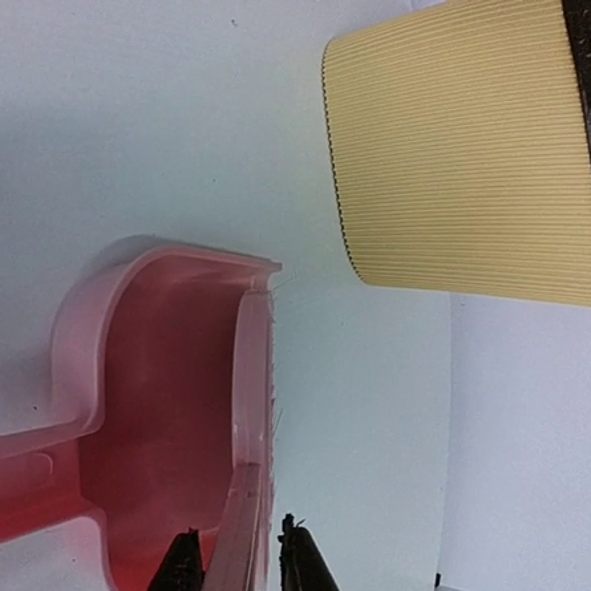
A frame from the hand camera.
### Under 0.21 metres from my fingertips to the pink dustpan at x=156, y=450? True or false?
True

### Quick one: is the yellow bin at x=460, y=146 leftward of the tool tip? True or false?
False

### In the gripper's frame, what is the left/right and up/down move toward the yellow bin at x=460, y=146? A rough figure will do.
13 centimetres to the right, then 8 centimetres up

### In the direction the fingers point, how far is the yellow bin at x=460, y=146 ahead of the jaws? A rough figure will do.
18 centimetres

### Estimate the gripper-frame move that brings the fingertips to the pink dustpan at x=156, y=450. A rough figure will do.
3 centimetres to the left, then 4 centimetres down, then 8 centimetres forward

